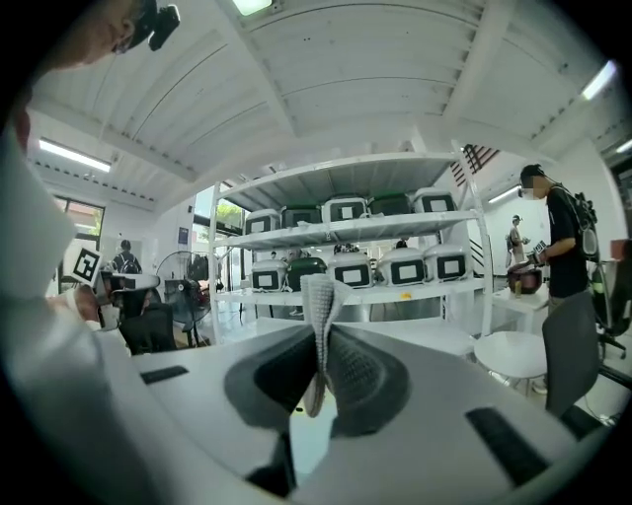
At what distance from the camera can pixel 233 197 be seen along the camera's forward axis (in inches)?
47.34

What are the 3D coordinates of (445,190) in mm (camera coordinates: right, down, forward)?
(893, -424, 838)

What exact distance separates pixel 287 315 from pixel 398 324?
2379mm

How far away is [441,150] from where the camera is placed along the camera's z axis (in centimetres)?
119.6

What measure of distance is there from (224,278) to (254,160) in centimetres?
419.1

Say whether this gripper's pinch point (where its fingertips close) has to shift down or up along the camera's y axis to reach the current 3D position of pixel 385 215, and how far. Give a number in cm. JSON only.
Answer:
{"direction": "up", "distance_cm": 28.3}

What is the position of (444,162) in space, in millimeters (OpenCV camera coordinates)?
(870, -618, 772)

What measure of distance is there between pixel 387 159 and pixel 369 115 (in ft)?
4.005

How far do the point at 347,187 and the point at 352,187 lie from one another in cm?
4.6

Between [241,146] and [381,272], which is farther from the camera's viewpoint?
[241,146]

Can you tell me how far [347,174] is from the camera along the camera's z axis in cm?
104.1

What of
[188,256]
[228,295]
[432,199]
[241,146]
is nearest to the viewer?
[432,199]

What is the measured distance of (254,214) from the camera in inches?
45.38

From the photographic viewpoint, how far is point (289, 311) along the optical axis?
321.9 cm

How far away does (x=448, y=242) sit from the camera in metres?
1.063

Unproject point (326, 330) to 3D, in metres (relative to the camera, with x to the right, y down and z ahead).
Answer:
(0.004, 0.056, 0.095)

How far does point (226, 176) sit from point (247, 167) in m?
0.397

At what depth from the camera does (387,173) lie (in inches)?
40.21

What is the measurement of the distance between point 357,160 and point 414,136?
1253 mm

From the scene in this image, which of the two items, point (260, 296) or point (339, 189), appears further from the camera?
point (339, 189)

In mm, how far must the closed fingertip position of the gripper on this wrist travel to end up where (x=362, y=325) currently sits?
1365

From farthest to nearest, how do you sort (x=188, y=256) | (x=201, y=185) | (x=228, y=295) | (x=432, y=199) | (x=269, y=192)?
1. (x=188, y=256)
2. (x=201, y=185)
3. (x=269, y=192)
4. (x=228, y=295)
5. (x=432, y=199)

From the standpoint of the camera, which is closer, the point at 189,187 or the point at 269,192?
the point at 269,192

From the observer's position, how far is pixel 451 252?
0.817m

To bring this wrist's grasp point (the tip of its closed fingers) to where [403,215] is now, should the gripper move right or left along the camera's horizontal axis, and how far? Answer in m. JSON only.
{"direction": "right", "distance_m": 0.474}

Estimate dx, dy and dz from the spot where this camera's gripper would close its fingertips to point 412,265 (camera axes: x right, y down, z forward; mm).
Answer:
(616, 53, 795)

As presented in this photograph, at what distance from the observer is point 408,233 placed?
130.0 centimetres
